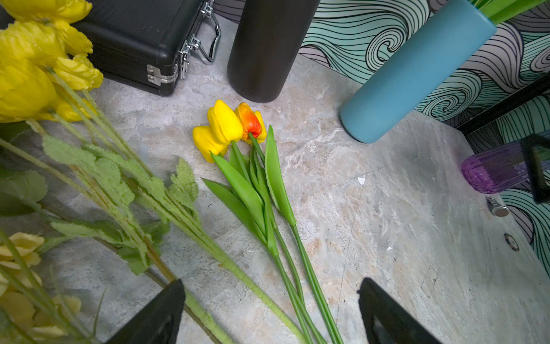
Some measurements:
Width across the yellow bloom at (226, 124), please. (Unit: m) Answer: 0.031 metres
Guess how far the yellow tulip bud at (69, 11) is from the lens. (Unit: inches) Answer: 6.9 inches
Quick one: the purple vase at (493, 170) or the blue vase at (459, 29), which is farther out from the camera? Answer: the purple vase
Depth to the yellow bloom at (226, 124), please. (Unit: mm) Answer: 211 millimetres
